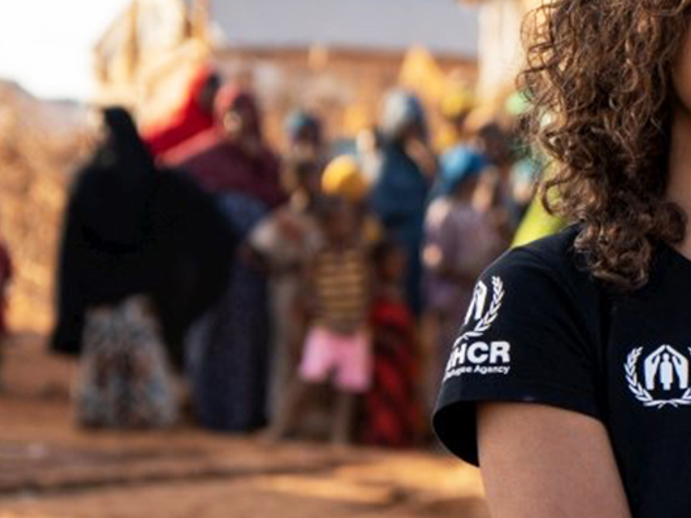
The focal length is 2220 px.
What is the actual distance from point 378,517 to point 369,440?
229 cm

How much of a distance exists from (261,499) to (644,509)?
7074 mm

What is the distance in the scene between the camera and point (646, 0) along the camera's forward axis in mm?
2110

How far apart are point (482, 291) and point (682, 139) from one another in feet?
0.90

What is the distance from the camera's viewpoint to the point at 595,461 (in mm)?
1964

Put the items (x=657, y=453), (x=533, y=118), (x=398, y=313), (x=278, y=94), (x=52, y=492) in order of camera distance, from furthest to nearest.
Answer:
(x=278, y=94), (x=398, y=313), (x=52, y=492), (x=533, y=118), (x=657, y=453)

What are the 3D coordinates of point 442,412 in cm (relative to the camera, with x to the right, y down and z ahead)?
(9, 14, 206)

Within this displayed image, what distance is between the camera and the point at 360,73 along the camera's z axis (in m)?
37.0

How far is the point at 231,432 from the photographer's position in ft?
38.4

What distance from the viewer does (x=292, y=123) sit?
12.2 meters

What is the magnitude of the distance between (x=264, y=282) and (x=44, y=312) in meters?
7.10

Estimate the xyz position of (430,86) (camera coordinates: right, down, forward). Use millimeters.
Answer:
(776, -1575, 20237)

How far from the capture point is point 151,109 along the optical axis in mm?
13656

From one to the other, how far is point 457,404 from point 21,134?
17165 mm

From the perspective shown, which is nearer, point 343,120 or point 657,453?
point 657,453

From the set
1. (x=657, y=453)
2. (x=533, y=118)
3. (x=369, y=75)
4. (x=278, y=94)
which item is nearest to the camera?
(x=657, y=453)

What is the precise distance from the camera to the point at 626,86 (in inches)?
83.5

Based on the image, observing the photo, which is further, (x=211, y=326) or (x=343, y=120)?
(x=343, y=120)

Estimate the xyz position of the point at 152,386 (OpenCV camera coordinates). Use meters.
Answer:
(-1.00, 0.66, 11.54)

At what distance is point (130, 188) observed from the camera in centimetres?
1152

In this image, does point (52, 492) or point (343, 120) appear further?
point (343, 120)

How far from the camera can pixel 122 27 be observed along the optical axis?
1606 inches

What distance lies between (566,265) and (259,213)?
32.6 feet
